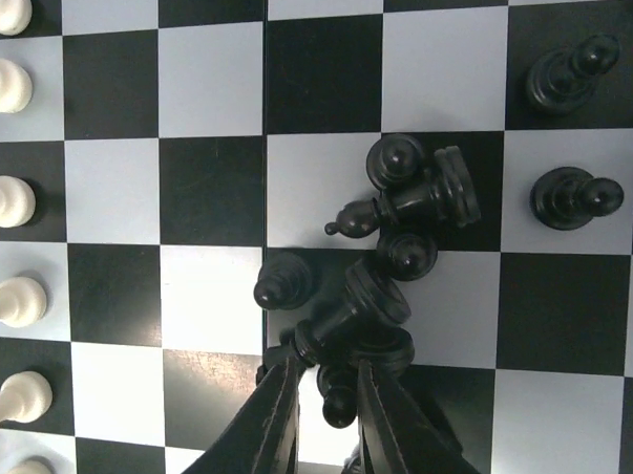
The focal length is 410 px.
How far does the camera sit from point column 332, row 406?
94 millimeters
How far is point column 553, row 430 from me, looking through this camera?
108 millimeters
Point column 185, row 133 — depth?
119 millimeters
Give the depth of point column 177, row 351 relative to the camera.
123 millimeters
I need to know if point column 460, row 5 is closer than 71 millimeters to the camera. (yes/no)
No
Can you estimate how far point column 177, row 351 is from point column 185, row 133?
65 millimeters
